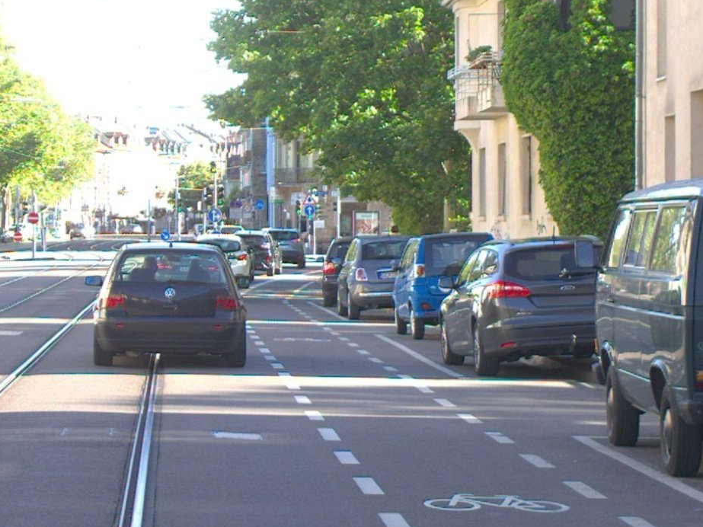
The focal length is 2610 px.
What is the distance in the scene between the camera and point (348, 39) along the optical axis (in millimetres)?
64954

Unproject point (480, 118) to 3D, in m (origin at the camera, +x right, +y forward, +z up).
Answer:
(2.79, 56.46, 3.10)

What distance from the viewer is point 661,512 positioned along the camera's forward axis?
15.1 metres

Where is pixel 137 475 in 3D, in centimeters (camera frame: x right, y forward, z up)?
(-137, 1668, -135)

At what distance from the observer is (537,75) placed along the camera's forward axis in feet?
151

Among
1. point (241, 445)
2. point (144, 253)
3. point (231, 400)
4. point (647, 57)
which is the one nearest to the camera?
point (241, 445)

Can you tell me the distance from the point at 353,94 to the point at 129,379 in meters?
37.7

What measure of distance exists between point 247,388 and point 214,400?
1.96 m

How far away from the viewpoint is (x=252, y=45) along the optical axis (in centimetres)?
6611

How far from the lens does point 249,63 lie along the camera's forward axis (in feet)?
222

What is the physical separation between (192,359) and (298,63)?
119 feet

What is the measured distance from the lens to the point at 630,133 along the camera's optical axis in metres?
45.7

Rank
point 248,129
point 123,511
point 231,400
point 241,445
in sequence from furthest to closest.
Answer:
point 248,129, point 231,400, point 241,445, point 123,511

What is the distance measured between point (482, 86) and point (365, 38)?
3.78 m

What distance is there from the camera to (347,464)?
58.2 ft

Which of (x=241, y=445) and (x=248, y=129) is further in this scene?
(x=248, y=129)

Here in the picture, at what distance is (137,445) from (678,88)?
19.9 metres

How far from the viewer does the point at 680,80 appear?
37031 mm

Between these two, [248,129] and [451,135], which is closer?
[451,135]

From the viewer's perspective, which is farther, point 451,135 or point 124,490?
point 451,135

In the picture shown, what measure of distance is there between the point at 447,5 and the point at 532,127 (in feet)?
39.7

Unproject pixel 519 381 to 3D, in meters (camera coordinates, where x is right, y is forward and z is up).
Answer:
(1.79, 28.09, -1.26)

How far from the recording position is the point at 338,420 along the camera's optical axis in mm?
21677
